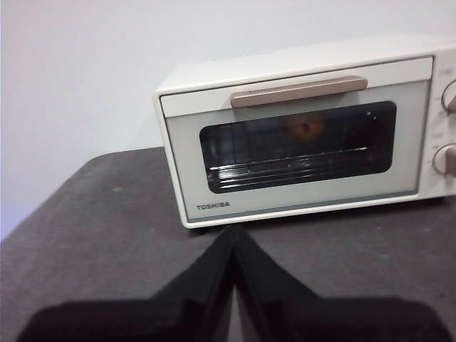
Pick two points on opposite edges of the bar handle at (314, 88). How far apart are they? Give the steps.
Real span ≈ 13.6 cm
Edge pixels: (230, 101), (367, 81)
Apparent span = sqrt((367 - 230)^2 + (101 - 81)^2) = 138 px
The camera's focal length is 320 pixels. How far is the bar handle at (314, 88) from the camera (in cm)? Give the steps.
Depth = focal length * real span / apparent span = 320 * 13.6 / 138 = 31.5 cm
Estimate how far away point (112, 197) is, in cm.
58.4
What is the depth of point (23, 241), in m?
0.485
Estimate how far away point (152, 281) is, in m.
0.371
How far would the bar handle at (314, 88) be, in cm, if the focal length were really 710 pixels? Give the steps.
Depth = focal length * real span / apparent span = 710 * 13.6 / 138 = 70.0 cm
